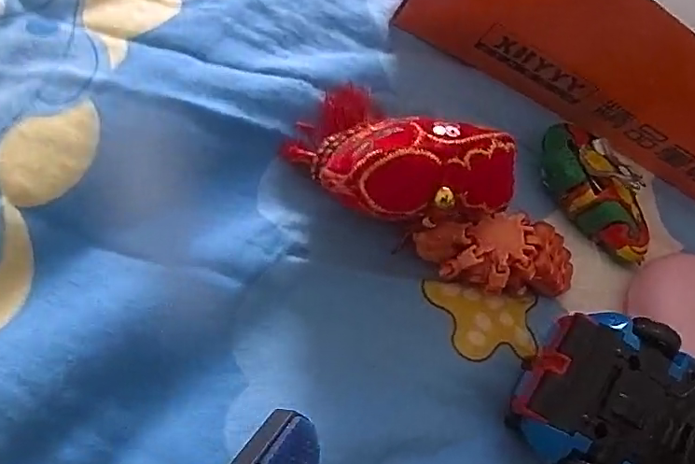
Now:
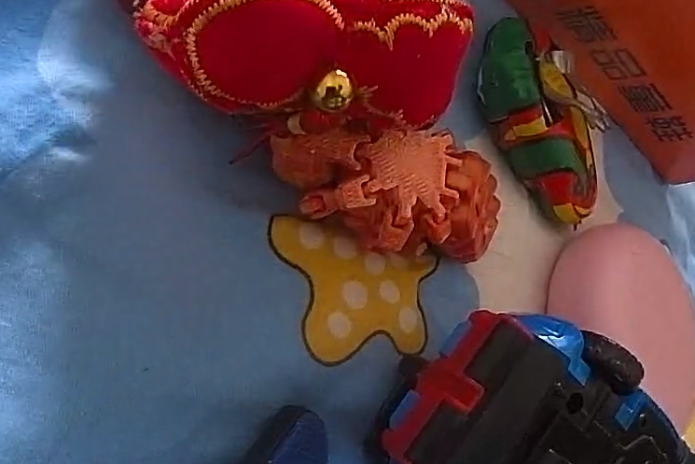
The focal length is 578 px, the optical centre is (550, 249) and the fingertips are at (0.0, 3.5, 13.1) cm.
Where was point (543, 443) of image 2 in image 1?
[616, 391]
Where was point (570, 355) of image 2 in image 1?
[624, 332]
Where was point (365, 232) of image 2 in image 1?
[482, 282]
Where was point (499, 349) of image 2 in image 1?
[577, 334]
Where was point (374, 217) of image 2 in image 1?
[485, 271]
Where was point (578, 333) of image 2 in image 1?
[630, 319]
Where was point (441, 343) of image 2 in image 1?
[543, 342]
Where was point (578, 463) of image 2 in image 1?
[646, 404]
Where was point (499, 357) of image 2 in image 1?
[577, 339]
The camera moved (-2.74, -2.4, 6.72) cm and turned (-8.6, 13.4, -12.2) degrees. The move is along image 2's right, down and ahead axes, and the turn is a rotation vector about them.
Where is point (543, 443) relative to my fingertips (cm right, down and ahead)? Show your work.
In image 1: (616, 391)
Lens distortion: small
Without the rotation = (616, 391) rotated by (8.6, -13.4, 12.2) degrees = (459, 299)
Disparity in y = 299 - 443 = -144 px
Pixels from centre = 299 - 249 = 50 px
Depth = (focal length * move down - pixels from centre * move ahead) / disparity = (578 * (-2.4) - 50 * 6.72) / (-144) = (-1387.2 - 336) / (-144) = -1723.2 / (-144) = 12.0 cm
Right of the camera ~ -0.2 cm
Down from the camera ~ 4.2 cm
From the fingertips = (right, down, depth) - fingertips = (-0.2, 4.2, 12.0) - (0.0, 3.5, 13.1) = (-0.2, 0.7, -1.1) cm
Between the fingers? yes
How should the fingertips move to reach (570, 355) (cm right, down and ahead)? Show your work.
In image 1: (624, 332)
Lens distortion: small
Without the rotation = (624, 332) rotated by (8.6, -13.4, 12.2) degrees = (479, 244)
Disparity in y = 244 - 355 = -111 px
Pixels from centre = 244 - 249 = -5 px
Depth = (focal length * move down - pixels from centre * move ahead) / disparity = (578 * (-2.4) - (-5) * 6.72) / (-111) = (-1387.2 - (-33.6)) / (-111) = -1353.6 / (-111) = 12.2 cm
Right of the camera = (x - centre x) * depth / focal length = (570 - 550) * 12.2 / 578 = 0.4 cm
Down from the camera = (y - centre y) * depth / focal length = (355 - 249) * 12.2 / 578 = 2.2 cm
From the fingertips = (right, down, depth) - fingertips = (0.4, 2.2, 12.2) - (0.0, 3.5, 13.1) = (0.4, -1.3, -0.9) cm
Between the fingers? maybe
